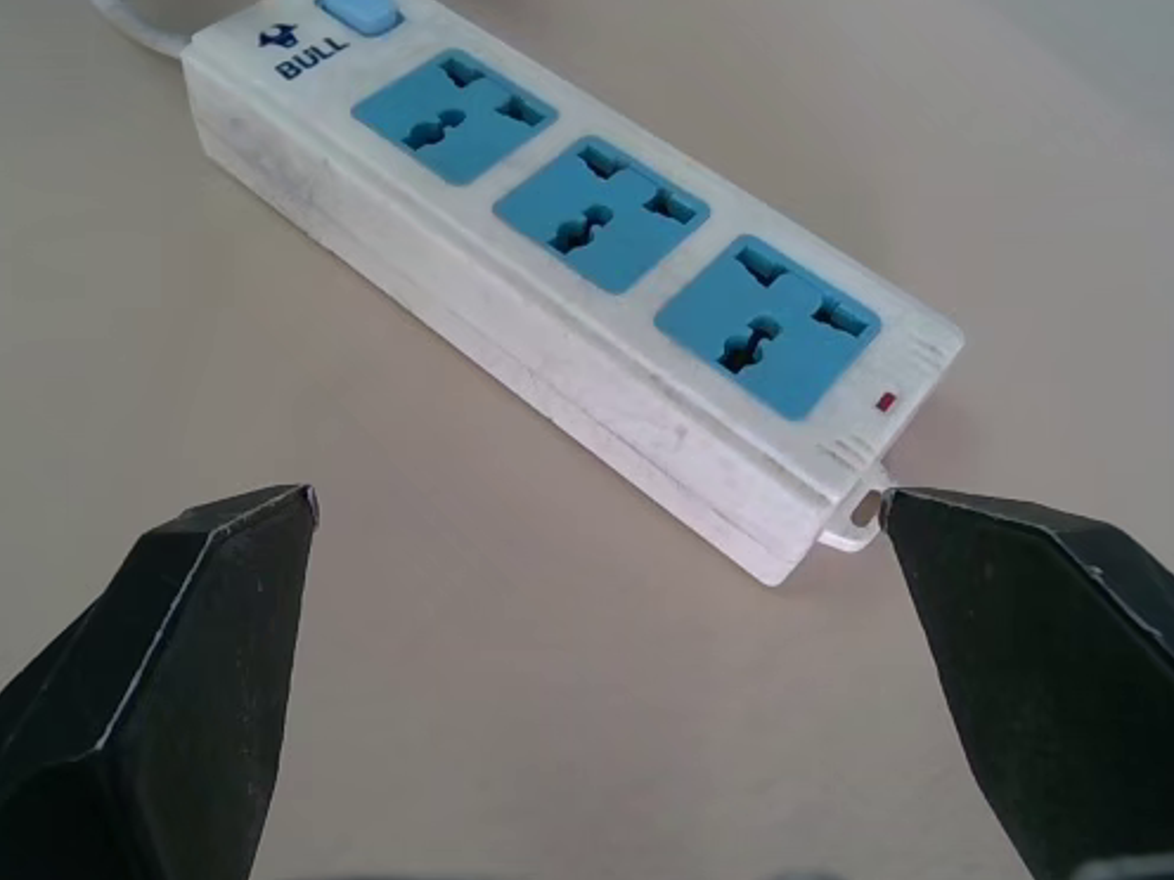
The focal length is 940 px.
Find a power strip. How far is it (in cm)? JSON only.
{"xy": [685, 327], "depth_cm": 18.9}
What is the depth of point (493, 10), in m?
0.295
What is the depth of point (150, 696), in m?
0.062
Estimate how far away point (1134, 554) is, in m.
0.073
